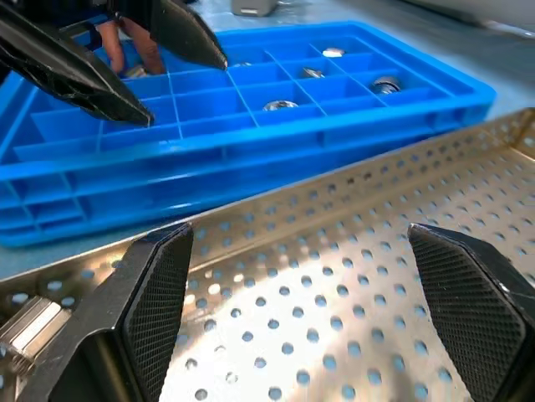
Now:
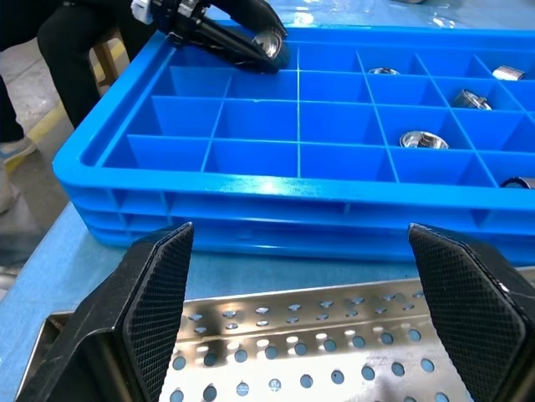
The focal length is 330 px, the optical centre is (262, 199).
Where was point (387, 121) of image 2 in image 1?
[250, 98]
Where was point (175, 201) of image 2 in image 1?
[77, 182]
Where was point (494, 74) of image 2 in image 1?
[323, 53]
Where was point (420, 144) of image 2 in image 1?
[277, 108]
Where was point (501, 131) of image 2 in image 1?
[335, 90]
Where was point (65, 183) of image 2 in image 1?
out of view
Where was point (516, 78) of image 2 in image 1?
[339, 54]
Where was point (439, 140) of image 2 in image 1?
[291, 103]
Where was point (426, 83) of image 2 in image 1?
[276, 67]
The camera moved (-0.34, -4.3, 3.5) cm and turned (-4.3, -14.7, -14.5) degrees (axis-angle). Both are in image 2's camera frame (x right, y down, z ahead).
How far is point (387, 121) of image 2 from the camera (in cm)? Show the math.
In image 1: (250, 98)
Lens distortion: small
Without the rotation = (250, 98) rotated by (4.3, 14.7, 14.5) degrees = (367, 78)
Shift in y = 78 - 121 = -43 px
Pixels from centre = 78 - 199 = -121 px
Depth = (focal length * move down - pixels from centre * move ahead) / shift = (330 * (-4.3) - (-121) * 3.5) / (-43) = (-1419 - (-423.5)) / (-43) = -995.5 / (-43) = 23.2 cm
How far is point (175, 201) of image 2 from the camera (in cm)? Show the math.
In image 1: (77, 182)
Lens distortion: small
Without the rotation = (77, 182) rotated by (4.3, 14.7, 14.5) degrees = (186, 128)
Shift in y = 128 - 201 = -73 px
Pixels from centre = 128 - 199 = -71 px
Depth = (focal length * move down - pixels from centre * move ahead) / shift = (330 * (-4.3) - (-71) * 3.5) / (-73) = (-1419 - (-248.5)) / (-73) = -1170.5 / (-73) = 16.0 cm
